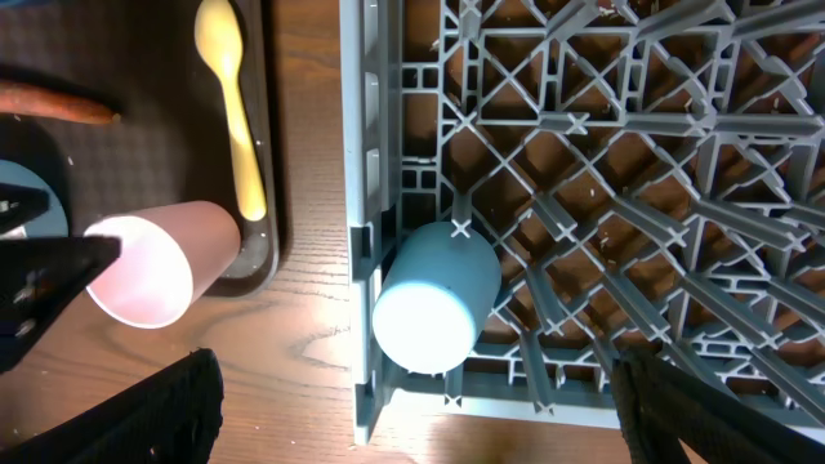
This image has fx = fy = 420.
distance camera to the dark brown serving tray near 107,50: 31 cm
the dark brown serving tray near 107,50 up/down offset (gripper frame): Up by 6 cm
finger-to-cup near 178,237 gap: 22 cm
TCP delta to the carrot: Left by 28 cm, up by 3 cm, forward by 25 cm
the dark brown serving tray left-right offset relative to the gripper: Left by 23 cm
